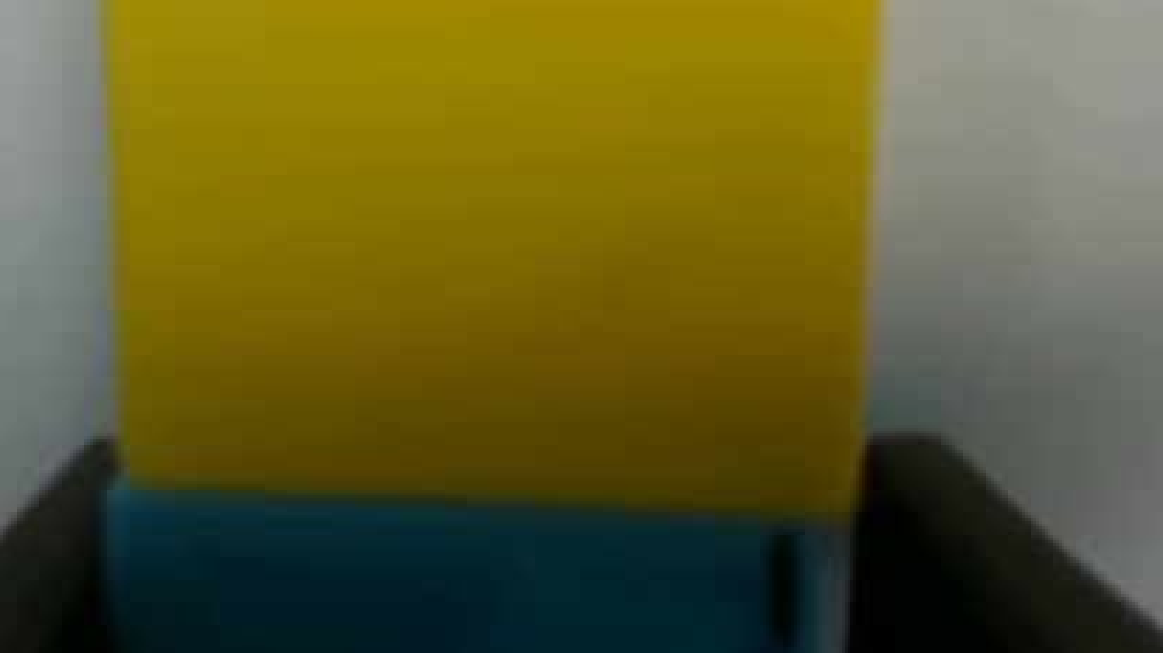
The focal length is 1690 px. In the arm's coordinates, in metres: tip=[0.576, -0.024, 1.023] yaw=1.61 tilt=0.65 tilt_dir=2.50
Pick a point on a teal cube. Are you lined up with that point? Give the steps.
Teal cube: at (446, 620)
Spot straight below the gripper: (505, 575)
Offset right in the image ≈ -0.013 m
Offset up in the image ≈ 0.001 m
Image right, in the arm's axes = (cos(yaw), sin(yaw)) = (cos(1.61), sin(1.61)) = (-0.039, 0.999)
Image up, in the arm's axes = (-sin(yaw), cos(yaw)) = (-0.999, -0.039)
Move = offset right × image right + offset up × image up = -0.013 × (-0.039, 0.999) + 0.001 × (-0.999, -0.039) = (0.000, -0.013) m
Goal = tip + move = (0.576, -0.024) + (0.000, -0.013) = (0.576, -0.037) m
Distance to move = √(0.000² + (-0.013)²) = 0.013 m
Lined up (within 0.02 m)? 0.013 < 0.02, so yes
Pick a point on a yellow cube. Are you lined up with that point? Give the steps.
Yellow cube: at (488, 116)
Spot straight below the gripper: (505, 575)
Offset right in the image ≈ -0.013 m
Offset up in the image ≈ 0.030 m
Image right, in the arm's axes = (cos(yaw), sin(yaw)) = (cos(1.61), sin(1.61)) = (-0.039, 0.999)
Image up, in the arm's axes = (-sin(yaw), cos(yaw)) = (-0.999, -0.039)
Move = offset right × image right + offset up × image up = -0.013 × (-0.039, 0.999) + 0.030 × (-0.999, -0.039) = (-0.029, -0.014) m
Goal = tip + move = (0.576, -0.024) + (-0.029, -0.014) = (0.547, -0.038) m
Distance to move = √((-0.029)² + (-0.014)²) = 0.032 m
Lined up (within 0.02 m)? 0.032 ≥ 0.02, so no
